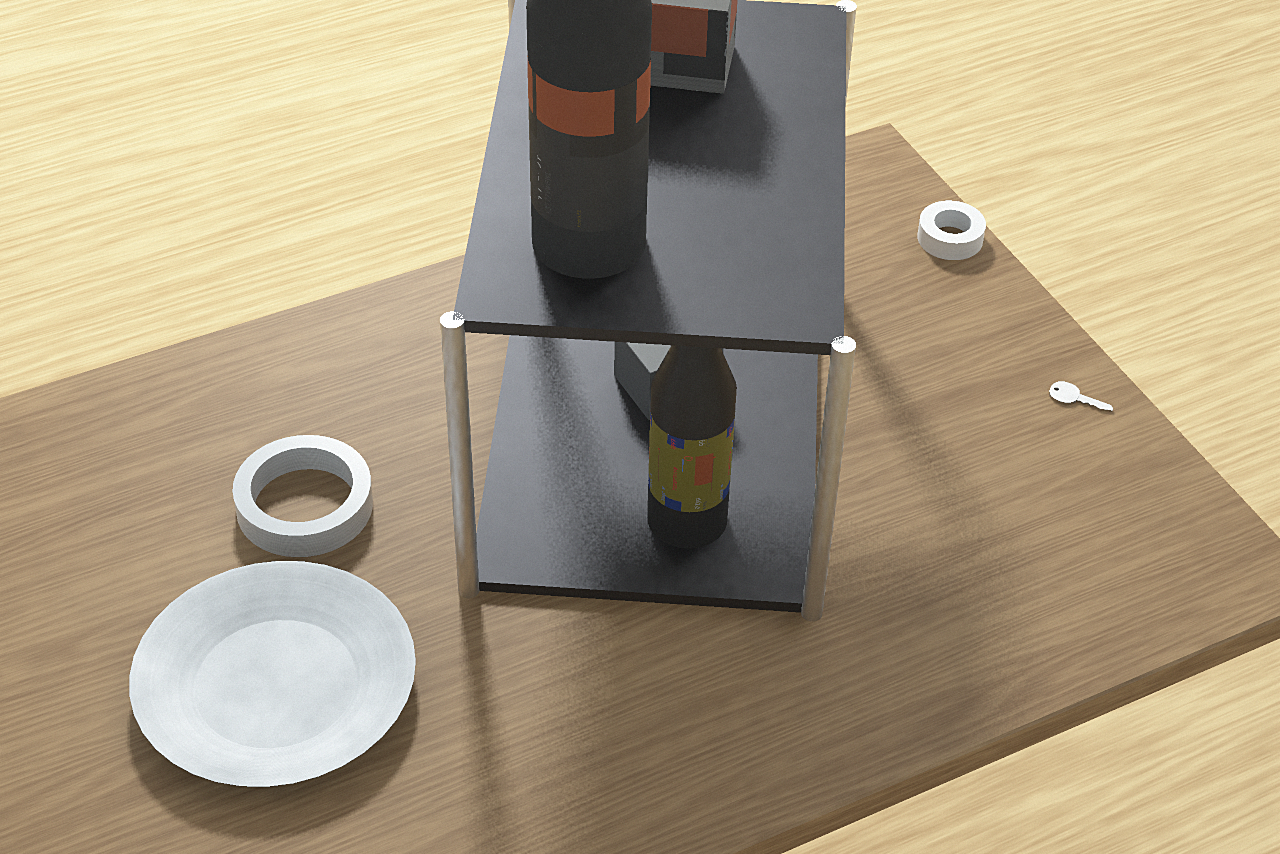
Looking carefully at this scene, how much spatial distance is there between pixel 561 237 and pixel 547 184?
4.0cm

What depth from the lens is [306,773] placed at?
4.638ft

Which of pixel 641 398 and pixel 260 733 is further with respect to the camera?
pixel 641 398

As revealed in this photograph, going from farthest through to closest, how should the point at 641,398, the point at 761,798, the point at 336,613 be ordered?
the point at 641,398
the point at 336,613
the point at 761,798

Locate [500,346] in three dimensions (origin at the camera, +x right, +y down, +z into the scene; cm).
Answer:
(-11.4, -6.6, 173.2)

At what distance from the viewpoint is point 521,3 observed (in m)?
1.605

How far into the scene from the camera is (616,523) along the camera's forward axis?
1.585m

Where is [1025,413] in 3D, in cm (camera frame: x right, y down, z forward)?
(30.6, -1.1, 168.9)

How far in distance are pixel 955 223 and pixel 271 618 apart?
2.294 ft

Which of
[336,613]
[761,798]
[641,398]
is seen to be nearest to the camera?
[761,798]

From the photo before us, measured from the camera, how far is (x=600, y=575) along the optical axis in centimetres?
155.0

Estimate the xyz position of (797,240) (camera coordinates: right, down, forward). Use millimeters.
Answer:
(105, -124, 1419)

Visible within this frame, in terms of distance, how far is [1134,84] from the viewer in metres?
3.150

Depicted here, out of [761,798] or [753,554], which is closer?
[761,798]

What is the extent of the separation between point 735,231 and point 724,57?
15.5cm

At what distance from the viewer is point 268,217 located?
290.3 cm

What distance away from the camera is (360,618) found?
1515mm

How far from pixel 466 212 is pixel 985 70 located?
2.714 ft

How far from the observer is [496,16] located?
10.636 ft

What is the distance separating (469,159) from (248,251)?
0.350m

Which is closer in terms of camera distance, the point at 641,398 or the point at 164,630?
the point at 164,630

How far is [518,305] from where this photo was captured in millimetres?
1370

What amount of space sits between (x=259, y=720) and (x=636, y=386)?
400 mm
